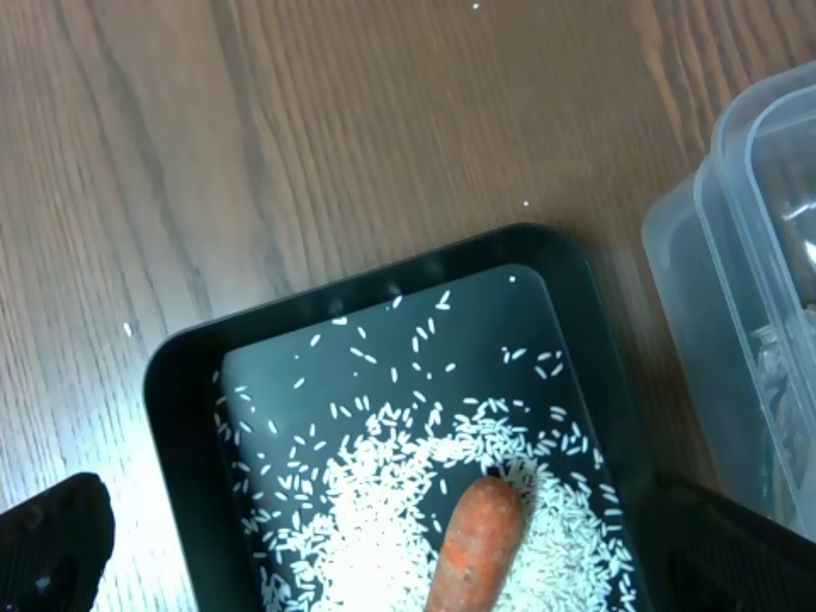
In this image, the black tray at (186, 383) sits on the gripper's left.
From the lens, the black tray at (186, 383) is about 25.3 cm away.
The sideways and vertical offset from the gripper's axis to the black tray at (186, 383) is 8.2 cm left and 7.1 cm down.
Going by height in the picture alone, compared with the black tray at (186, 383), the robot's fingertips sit lower.
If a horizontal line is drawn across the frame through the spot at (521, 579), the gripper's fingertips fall above it.
